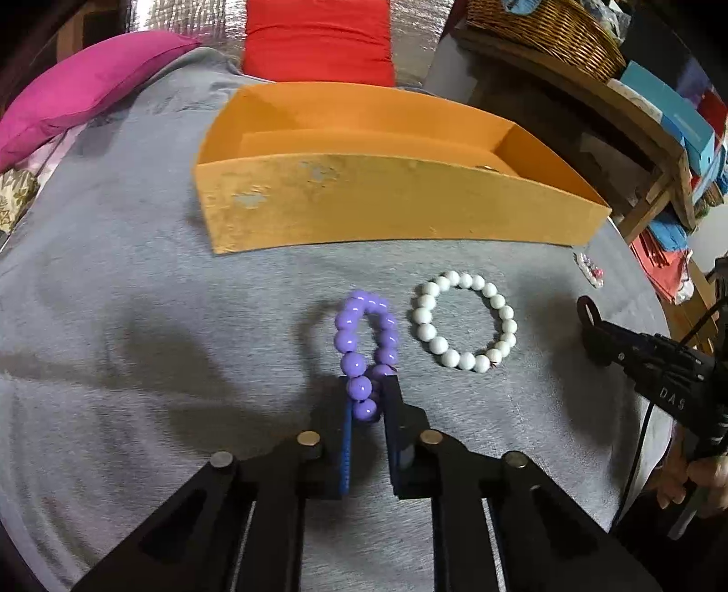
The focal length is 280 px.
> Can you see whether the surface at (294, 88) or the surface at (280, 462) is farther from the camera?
the surface at (294, 88)
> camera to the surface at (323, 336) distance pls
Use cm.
13.9 cm
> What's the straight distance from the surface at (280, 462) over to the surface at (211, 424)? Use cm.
6.1 cm
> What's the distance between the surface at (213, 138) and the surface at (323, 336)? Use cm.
14.4 cm
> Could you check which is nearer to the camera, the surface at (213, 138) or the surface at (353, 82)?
the surface at (213, 138)
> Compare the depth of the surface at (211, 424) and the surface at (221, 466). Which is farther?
the surface at (211, 424)
